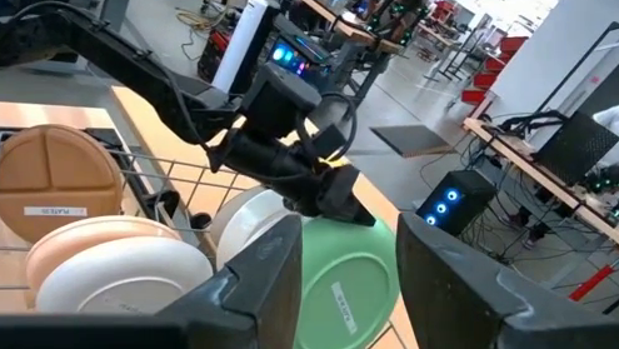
**Question:** I'm checking: point (530, 190) further than 600 cm from the camera? (yes/no)
**Answer:** No.

**Question:** How far is point (507, 262) from me, looking through this camera, in cm?
**Answer:** 285 cm.

**Question:** Is point (453, 40) farther from the camera than point (475, 156), or is it the other way around?
**Answer:** Point (453, 40).

**Question:** At what distance from the camera does point (469, 43) appear, in cm?
**Answer:** 513 cm.

**Question:** Checking: how far is point (507, 262) from point (469, 43), in cm?
**Answer:** 330 cm.

**Question:** What distance is point (534, 141) from the camera at, in cm?
**Answer:** 293 cm.

**Question:** how far is point (534, 141) from point (530, 190) in real life
[cm]
**Answer:** 44 cm.

